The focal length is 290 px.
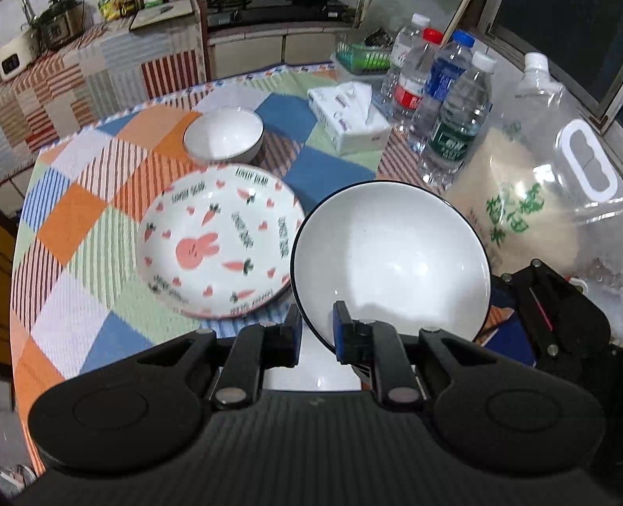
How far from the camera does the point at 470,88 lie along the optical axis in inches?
11.69

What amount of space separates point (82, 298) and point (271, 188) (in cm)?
30.7

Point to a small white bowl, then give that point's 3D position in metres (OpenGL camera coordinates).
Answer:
(224,133), at (-0.140, 0.189, -0.429)

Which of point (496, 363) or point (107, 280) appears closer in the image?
point (496, 363)

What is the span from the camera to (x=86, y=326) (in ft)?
0.968

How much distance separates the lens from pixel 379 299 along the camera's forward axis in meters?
0.181

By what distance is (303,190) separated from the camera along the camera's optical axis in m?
0.419

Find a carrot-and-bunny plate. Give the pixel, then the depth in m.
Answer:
[221, 238], 0.344 m

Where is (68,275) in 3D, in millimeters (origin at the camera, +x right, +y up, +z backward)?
(-356, -38, -322)

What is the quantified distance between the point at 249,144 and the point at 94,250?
28.8 cm

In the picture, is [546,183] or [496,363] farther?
[546,183]

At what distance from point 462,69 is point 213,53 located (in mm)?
1167

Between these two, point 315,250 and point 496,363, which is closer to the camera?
point 496,363

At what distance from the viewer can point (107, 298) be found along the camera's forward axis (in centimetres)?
31.7

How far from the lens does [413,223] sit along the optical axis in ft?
0.631

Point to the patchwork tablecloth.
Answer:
(94, 219)

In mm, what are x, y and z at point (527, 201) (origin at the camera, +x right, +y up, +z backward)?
(249, 57, -269)

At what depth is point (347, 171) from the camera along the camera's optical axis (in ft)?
1.454

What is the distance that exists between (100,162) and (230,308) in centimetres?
40.4

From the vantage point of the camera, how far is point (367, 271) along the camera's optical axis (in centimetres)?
18.7
